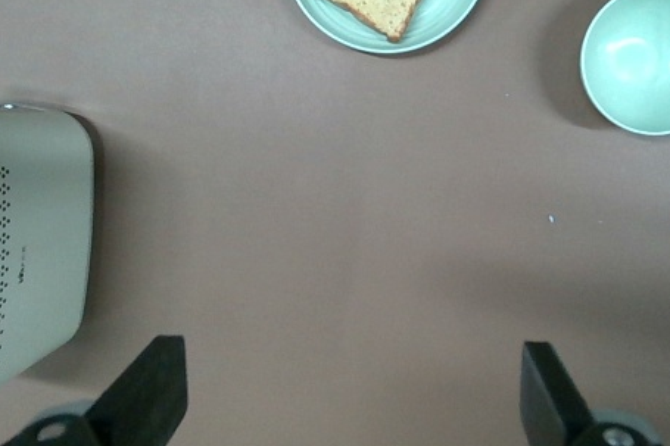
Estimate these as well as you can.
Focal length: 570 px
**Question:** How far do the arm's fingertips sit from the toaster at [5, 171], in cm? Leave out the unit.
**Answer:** 41.0

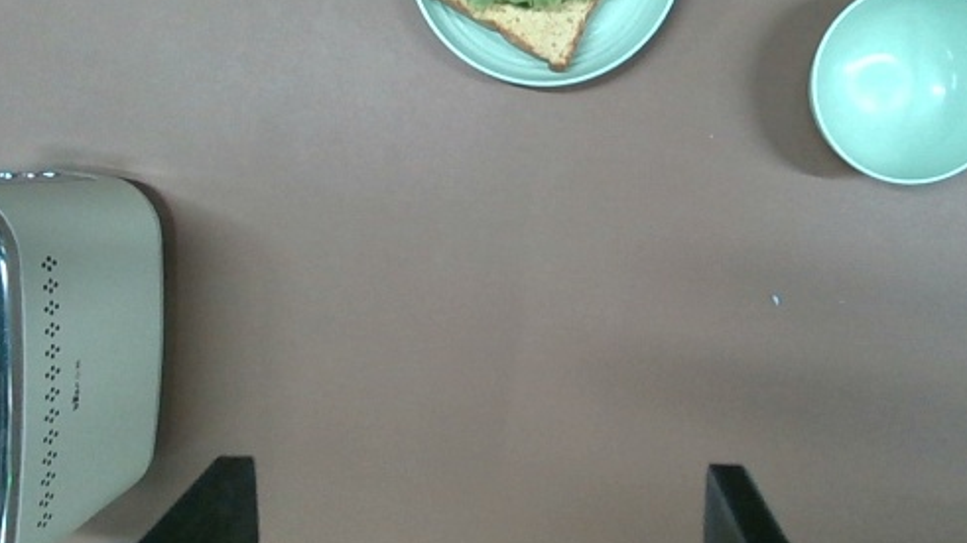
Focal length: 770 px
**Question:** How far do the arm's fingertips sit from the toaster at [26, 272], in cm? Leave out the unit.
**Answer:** 38.4

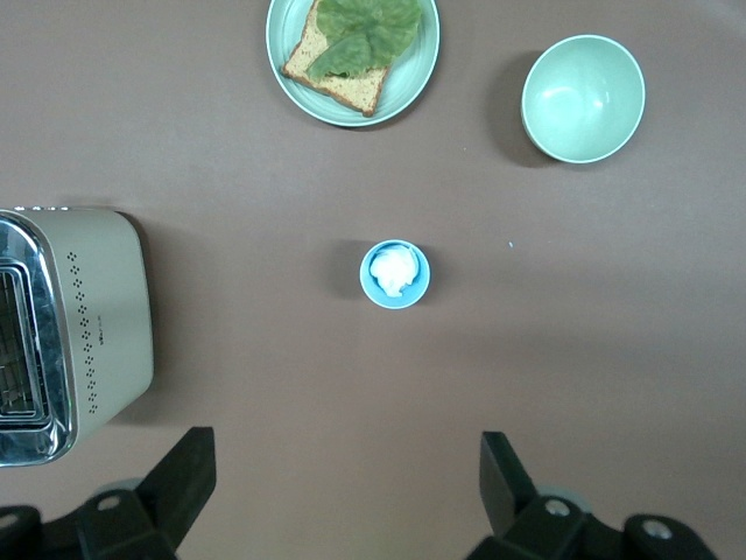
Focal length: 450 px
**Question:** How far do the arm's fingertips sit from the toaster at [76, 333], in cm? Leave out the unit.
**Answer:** 39.1

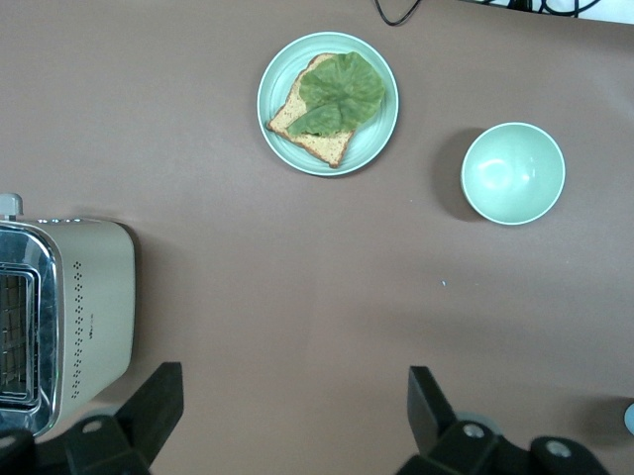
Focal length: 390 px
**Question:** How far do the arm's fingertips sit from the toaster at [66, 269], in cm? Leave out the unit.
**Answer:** 38.4

